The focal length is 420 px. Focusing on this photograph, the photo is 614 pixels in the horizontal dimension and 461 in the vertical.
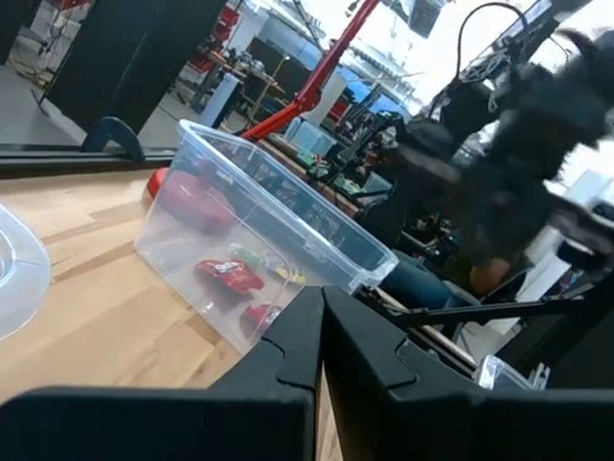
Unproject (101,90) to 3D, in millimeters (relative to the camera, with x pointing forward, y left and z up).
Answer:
(2880, 1467, 999)

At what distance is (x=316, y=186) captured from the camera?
1.753 meters

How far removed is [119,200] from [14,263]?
1.387 feet

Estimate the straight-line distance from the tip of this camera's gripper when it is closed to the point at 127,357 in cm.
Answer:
26.3

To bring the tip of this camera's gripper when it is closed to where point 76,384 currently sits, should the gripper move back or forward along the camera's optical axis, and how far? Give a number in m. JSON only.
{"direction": "forward", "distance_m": 0.158}

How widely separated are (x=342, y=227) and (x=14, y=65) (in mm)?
3810

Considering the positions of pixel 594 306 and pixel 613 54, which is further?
pixel 594 306

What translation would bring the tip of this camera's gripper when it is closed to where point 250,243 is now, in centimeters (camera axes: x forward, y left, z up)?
(26.4, 5.7, 0.8)

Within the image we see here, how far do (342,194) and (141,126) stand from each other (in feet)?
7.111

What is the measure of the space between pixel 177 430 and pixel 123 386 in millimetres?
299

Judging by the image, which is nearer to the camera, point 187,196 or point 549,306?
point 187,196

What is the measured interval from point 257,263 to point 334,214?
0.135m

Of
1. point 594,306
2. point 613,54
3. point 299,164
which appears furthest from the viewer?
point 299,164

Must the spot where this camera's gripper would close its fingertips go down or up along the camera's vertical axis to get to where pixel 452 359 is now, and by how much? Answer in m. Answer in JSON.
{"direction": "down", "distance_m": 0.208}

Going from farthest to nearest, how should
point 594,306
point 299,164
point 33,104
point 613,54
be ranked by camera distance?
point 33,104 → point 299,164 → point 594,306 → point 613,54

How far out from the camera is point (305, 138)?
209.0 centimetres

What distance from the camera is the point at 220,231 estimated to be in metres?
0.385

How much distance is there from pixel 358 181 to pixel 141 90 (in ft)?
6.519

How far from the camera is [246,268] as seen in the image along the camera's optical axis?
15.02 inches

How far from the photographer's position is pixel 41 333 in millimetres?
283

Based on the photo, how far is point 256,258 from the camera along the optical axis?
0.374m

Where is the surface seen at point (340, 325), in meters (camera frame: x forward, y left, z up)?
(0.083, -0.007, -0.019)

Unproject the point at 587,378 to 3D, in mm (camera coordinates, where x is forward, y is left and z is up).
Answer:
(666, -442, -233)

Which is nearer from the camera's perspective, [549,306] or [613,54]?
[613,54]

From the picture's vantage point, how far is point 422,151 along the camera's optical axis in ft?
1.196

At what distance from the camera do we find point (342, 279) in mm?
338

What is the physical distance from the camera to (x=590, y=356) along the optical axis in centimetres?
67.9
